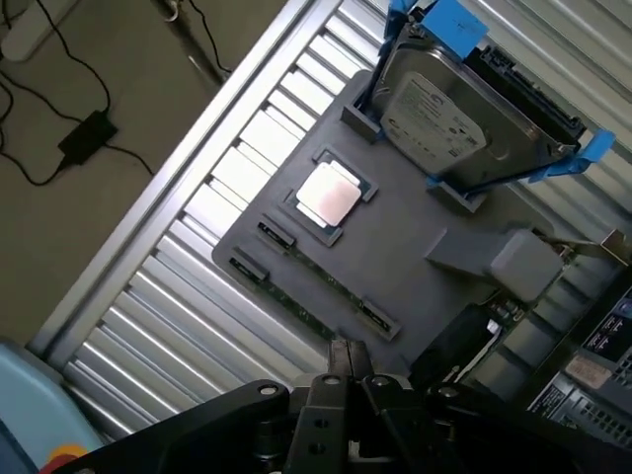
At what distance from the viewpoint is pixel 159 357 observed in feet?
1.121

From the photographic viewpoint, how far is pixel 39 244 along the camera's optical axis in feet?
3.903

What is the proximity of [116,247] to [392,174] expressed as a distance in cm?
24.6

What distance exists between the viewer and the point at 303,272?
33.0cm

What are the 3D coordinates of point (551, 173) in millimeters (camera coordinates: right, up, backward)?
(121, 35, -197)

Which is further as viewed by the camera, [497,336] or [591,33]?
[591,33]

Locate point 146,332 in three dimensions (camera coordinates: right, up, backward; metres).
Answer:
(-0.149, -0.080, -0.341)

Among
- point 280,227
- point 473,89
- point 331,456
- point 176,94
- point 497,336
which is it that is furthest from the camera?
point 176,94

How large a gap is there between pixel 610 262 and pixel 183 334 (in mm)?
379

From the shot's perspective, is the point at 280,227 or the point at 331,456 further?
the point at 280,227

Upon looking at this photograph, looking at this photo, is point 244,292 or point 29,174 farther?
point 29,174

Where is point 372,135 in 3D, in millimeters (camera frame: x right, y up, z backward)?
(45, 82, -302)

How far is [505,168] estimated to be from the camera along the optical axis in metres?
0.225

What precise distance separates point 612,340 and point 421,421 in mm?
299

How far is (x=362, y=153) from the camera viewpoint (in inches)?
12.82

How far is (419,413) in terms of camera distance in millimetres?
90

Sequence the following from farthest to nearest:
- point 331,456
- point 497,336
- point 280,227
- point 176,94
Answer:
point 176,94 > point 280,227 > point 497,336 > point 331,456

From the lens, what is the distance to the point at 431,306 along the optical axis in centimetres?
33.0

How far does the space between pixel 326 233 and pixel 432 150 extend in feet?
0.339

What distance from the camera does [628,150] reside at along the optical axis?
1.087ft

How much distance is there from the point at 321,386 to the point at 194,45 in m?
0.626

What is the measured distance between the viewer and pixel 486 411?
94 millimetres

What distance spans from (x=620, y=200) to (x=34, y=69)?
147.1 cm
